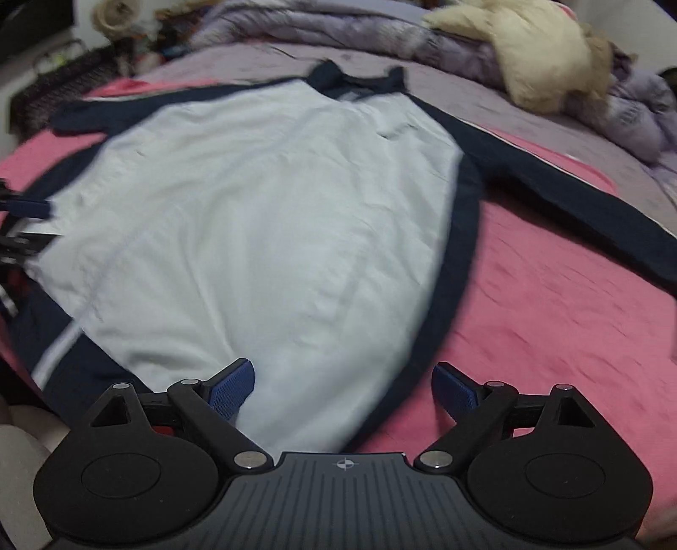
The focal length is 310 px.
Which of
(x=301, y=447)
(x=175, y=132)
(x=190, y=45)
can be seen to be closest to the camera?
(x=301, y=447)

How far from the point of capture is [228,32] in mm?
809

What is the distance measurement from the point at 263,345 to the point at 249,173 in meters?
0.166

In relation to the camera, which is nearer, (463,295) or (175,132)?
(463,295)

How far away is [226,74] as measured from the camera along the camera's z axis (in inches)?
22.39

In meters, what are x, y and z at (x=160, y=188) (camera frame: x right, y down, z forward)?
(-0.156, -0.088, 0.223)

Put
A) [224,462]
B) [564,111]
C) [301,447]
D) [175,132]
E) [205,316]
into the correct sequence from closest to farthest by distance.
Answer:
[224,462] → [301,447] → [205,316] → [175,132] → [564,111]

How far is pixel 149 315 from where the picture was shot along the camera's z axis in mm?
145

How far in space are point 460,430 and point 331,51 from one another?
1021 mm

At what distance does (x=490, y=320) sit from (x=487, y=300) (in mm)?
17

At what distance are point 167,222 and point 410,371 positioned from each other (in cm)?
18.3

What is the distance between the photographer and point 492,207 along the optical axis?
0.281m

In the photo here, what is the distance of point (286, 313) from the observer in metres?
0.161

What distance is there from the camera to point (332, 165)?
0.899ft

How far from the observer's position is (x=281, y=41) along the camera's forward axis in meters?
0.830

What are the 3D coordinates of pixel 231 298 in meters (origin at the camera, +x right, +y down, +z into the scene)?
(-0.061, 0.003, 0.160)

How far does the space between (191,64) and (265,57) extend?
235 millimetres

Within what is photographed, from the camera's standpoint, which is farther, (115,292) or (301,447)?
(115,292)

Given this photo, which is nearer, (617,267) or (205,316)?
(205,316)

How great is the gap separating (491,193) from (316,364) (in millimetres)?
267

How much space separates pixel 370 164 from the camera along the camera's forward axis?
11.41 inches

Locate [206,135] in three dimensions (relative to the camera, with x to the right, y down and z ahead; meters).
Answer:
(-0.159, -0.179, 0.304)

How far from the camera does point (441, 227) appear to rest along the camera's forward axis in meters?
0.215
